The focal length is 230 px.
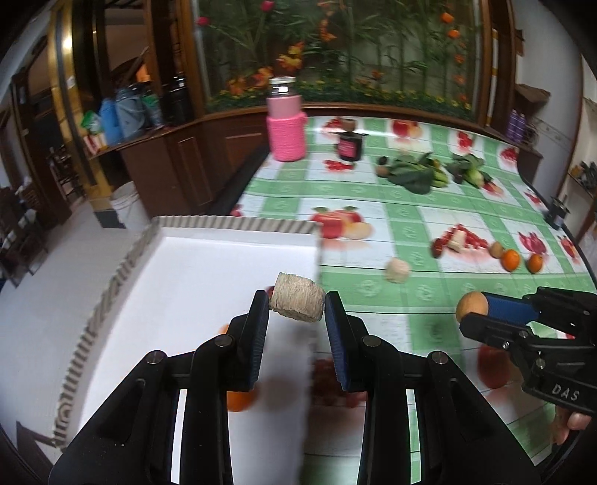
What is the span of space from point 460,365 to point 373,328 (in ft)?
0.338

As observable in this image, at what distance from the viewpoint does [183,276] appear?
0.812 ft

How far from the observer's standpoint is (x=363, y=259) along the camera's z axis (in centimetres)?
27.2

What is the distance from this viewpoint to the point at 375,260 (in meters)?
0.268

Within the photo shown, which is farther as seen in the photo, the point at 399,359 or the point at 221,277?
the point at 221,277

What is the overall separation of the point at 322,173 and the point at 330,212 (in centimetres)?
12.9

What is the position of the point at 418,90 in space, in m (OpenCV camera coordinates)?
(0.742, -0.928, 1.019)

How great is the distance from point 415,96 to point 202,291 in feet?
4.877

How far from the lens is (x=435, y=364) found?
0.201ft

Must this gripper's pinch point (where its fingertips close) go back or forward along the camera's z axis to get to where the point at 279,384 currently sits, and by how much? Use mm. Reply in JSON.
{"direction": "forward", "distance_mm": 34}

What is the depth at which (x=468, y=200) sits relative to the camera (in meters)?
0.354

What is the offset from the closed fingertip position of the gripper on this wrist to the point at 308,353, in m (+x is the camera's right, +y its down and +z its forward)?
(0.011, 0.061, 0.054)

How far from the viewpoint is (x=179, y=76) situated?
103.9cm

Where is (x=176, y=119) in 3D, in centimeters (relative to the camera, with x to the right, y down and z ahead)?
(-71.6, -75.1, 110.1)

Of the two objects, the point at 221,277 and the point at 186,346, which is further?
the point at 221,277

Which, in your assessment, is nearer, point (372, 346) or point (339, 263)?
point (372, 346)

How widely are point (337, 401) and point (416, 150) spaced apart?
23.84 inches

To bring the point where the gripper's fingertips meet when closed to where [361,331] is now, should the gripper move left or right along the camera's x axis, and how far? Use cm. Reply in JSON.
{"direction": "right", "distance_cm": 2.7}

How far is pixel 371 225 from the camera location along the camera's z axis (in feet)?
1.037

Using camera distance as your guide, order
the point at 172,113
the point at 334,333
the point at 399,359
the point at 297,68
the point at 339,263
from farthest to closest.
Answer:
the point at 172,113
the point at 297,68
the point at 339,263
the point at 334,333
the point at 399,359

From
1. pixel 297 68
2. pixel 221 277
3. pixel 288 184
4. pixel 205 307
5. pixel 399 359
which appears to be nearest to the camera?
pixel 399 359

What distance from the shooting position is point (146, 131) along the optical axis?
1.119 meters

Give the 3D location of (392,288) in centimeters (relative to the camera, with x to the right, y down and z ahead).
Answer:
(10.7, 4.9, 23.7)

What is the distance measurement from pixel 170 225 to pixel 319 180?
0.273 m

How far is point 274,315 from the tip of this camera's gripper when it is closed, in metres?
0.092

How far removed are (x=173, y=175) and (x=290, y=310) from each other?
1.458 m

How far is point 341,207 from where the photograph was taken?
0.350m
